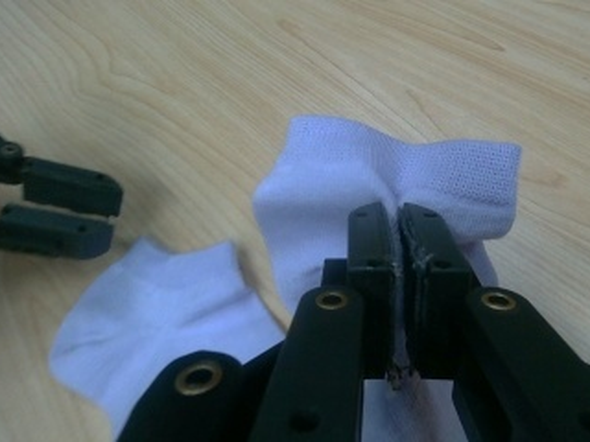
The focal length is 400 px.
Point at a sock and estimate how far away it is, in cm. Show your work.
Position in the image: (168, 306)
Edge pixels: (58, 378), (238, 273)
Span in pixels = √((238 - 58)² + (378 - 273)²) = 208 px
Real span ≈ 9.3 cm
Distance = focal length · real span / span in pixels = 400 · 9.3 / 208 = 17.9 cm
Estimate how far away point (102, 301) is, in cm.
19.7
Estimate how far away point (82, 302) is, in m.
0.20
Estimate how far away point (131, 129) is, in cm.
25.7
